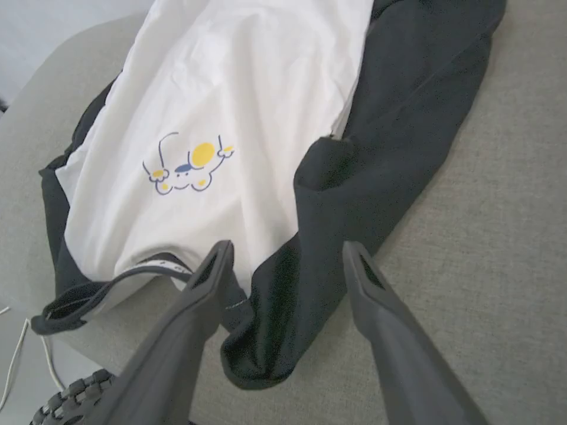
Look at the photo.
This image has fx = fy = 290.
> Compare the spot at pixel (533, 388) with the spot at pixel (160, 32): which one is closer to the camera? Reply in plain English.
the spot at pixel (533, 388)
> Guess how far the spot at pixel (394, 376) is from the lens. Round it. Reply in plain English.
Approximately 6 cm.
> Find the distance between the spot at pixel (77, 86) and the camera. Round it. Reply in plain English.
Close to 41 cm.
